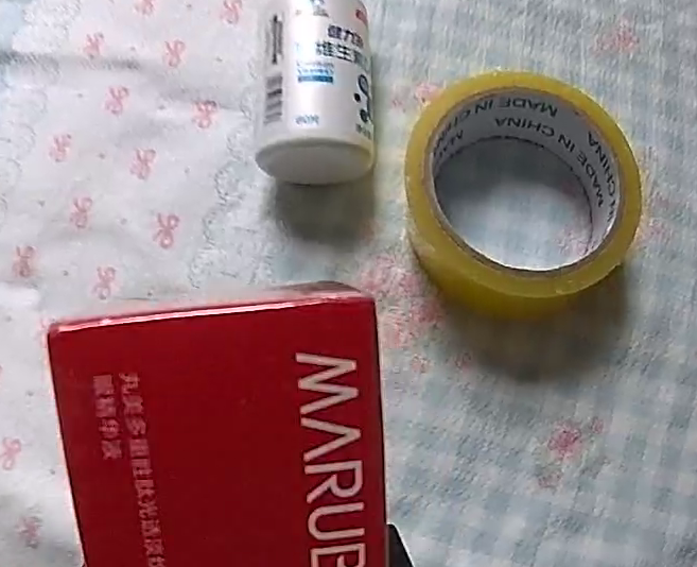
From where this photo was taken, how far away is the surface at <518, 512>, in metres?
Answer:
0.302 m
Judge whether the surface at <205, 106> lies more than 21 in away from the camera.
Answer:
No
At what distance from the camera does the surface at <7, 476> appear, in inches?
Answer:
11.4 in
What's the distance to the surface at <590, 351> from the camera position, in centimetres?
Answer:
32.2 cm
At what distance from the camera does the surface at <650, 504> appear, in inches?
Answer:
12.2 in
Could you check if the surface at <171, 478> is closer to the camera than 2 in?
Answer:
No
